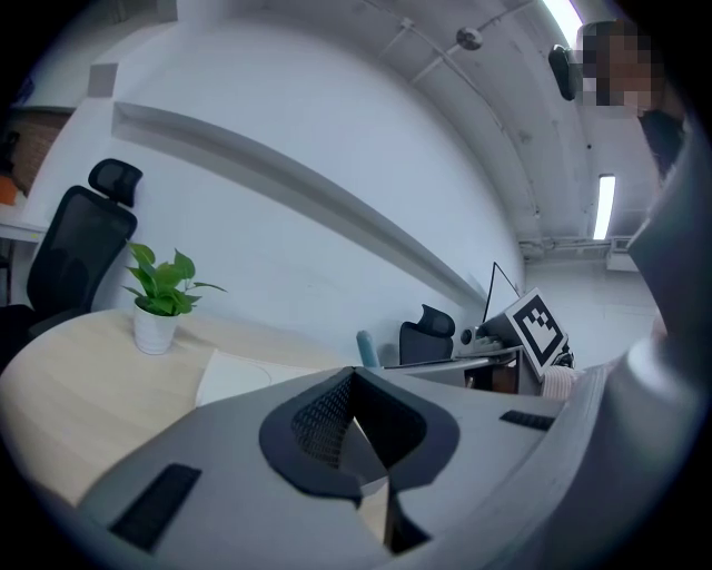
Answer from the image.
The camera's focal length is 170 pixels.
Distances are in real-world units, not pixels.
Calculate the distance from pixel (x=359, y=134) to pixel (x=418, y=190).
51.1 cm

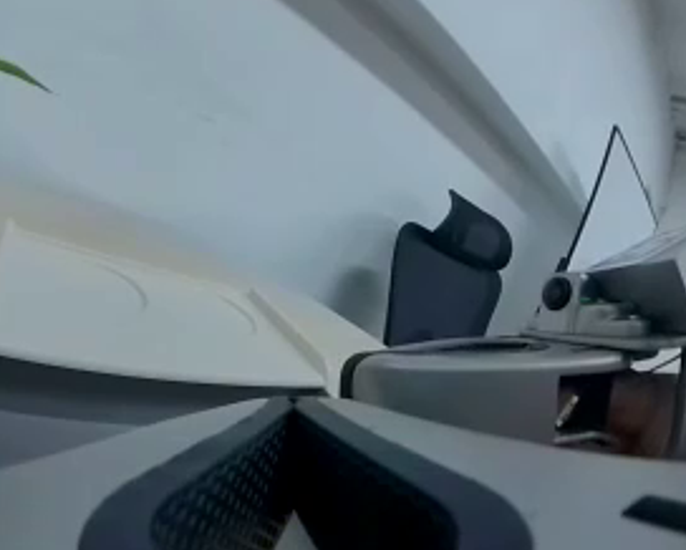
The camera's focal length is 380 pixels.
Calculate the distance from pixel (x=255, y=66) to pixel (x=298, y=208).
37.2 cm

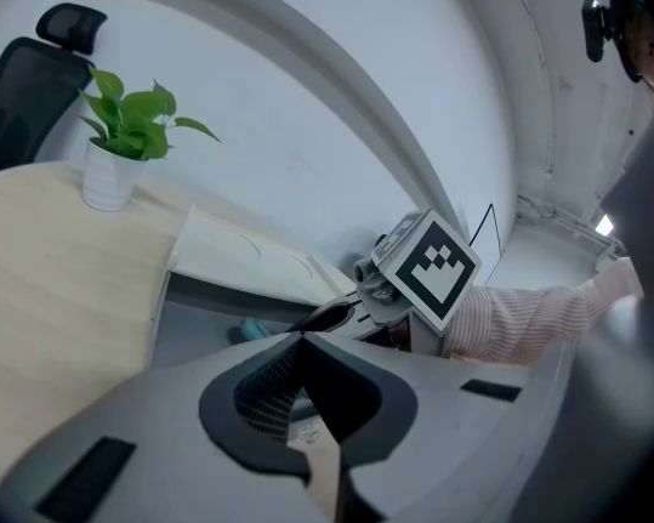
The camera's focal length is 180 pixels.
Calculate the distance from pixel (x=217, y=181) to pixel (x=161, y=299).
66.8 cm

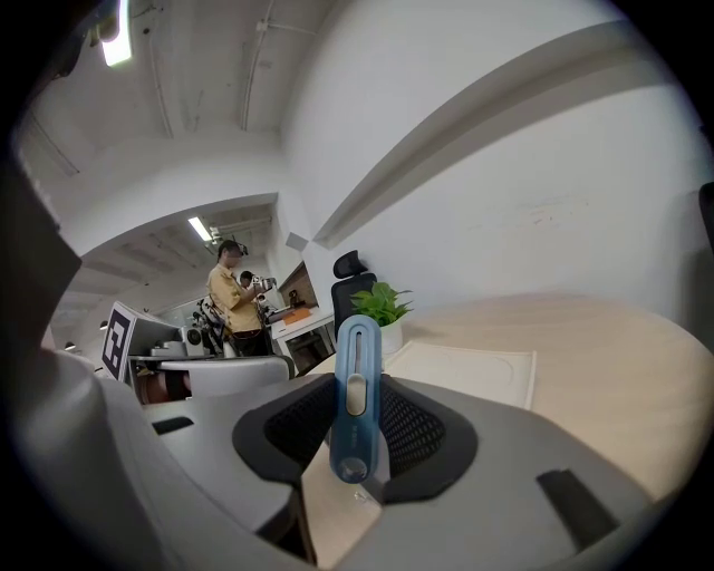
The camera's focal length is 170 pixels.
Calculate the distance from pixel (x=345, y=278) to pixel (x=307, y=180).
94.5 cm

